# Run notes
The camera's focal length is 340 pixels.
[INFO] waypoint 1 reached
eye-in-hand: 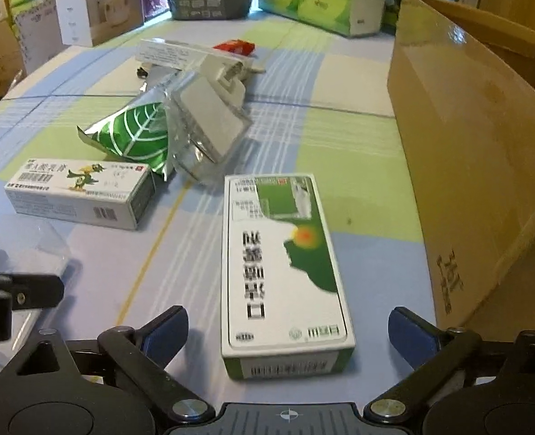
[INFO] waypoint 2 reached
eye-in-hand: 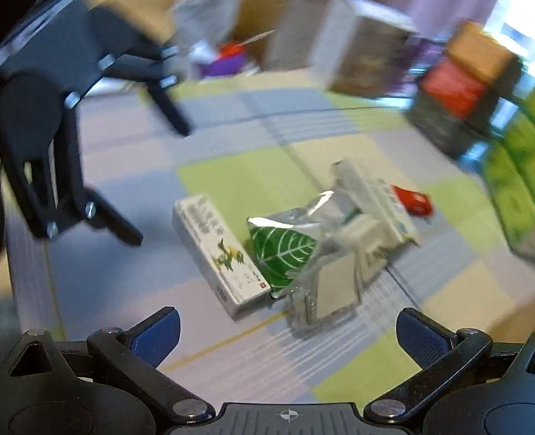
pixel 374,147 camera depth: 54.7 cm.
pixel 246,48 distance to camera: 119.1 cm.
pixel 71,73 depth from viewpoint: 15.4 cm.
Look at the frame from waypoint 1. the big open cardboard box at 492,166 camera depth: 12.1 cm.
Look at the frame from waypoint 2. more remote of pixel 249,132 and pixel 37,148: Pixel 249,132.
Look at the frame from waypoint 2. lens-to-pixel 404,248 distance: 41.1 cm.
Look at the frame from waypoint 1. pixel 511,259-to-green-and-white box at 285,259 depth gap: 5.8 cm.
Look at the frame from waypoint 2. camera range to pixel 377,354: 30.2 cm.
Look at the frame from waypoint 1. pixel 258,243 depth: 16.5 cm.
